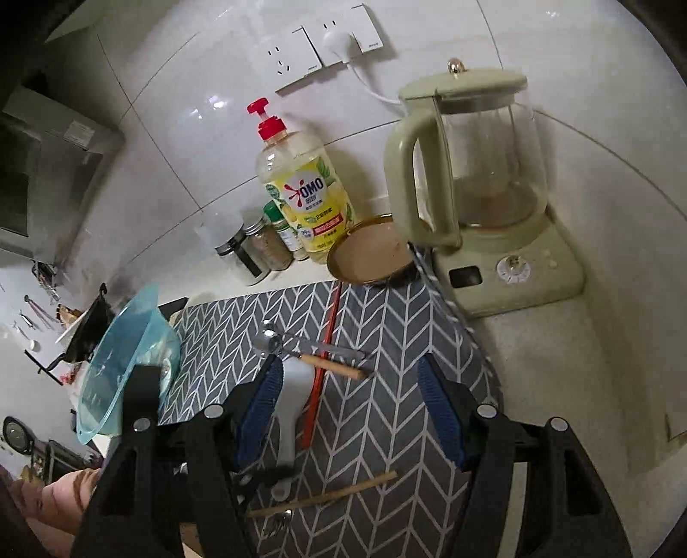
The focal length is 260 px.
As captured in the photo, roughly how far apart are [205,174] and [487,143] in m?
0.47

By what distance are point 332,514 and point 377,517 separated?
42 mm

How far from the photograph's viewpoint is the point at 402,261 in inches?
13.39

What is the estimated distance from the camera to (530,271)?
0.22 meters

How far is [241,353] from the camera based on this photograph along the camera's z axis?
0.36 m

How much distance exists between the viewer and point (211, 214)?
0.48 meters

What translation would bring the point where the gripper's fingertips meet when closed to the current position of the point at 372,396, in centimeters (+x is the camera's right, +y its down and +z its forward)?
(2.2, 6.7, 11.7)

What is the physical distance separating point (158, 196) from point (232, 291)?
0.960 feet

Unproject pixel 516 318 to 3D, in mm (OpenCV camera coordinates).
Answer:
(171, 28, 231)

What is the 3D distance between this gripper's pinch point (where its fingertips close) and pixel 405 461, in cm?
13.5

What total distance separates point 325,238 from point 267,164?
138 millimetres

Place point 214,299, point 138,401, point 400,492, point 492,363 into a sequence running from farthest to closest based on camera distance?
point 214,299 > point 492,363 > point 400,492 > point 138,401

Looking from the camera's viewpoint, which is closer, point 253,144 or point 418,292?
point 418,292

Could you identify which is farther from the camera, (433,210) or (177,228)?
(177,228)

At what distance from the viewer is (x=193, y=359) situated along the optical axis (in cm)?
40.2

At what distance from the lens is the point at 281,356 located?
1.082 feet

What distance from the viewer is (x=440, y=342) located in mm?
255

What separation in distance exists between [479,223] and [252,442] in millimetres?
276

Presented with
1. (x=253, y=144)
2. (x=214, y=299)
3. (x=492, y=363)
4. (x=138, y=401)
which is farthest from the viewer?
(x=214, y=299)

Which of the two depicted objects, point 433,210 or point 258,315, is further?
point 258,315

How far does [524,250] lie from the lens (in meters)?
0.24

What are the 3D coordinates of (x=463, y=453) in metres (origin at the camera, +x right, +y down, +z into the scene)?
(0.033, 0.047, 0.061)

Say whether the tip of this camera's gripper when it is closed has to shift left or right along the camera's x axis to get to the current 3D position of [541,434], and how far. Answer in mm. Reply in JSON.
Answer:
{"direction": "right", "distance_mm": 61}

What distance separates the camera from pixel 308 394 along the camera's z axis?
0.27 m

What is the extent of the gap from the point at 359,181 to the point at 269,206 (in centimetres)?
15.1

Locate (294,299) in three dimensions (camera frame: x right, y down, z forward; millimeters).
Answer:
(-82, 12, 391)

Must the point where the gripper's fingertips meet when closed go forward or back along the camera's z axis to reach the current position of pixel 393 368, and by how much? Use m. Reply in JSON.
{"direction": "forward", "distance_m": 0.129}
